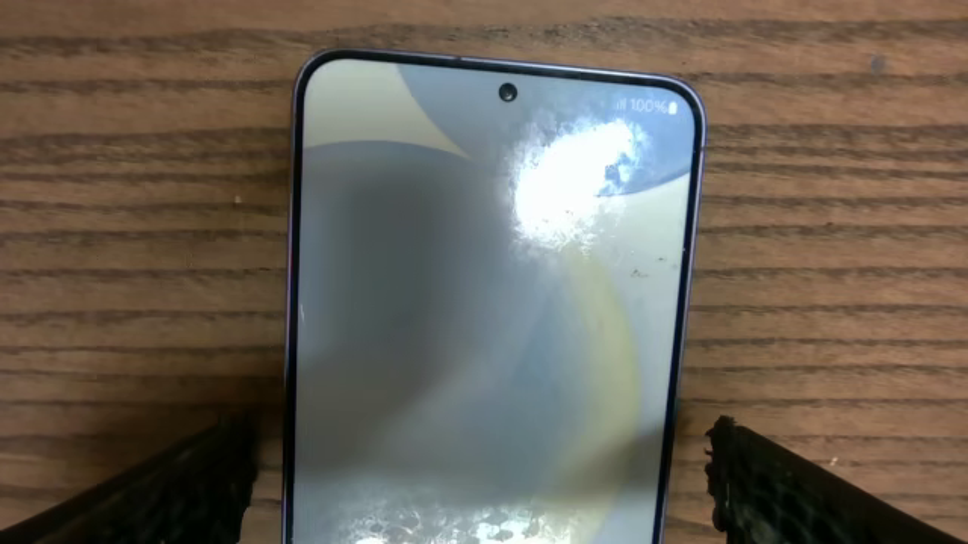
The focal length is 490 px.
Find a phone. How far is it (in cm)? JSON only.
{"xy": [495, 174], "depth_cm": 9.5}
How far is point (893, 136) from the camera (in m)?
0.106
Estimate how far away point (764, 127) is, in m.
0.102
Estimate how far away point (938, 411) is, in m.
0.114
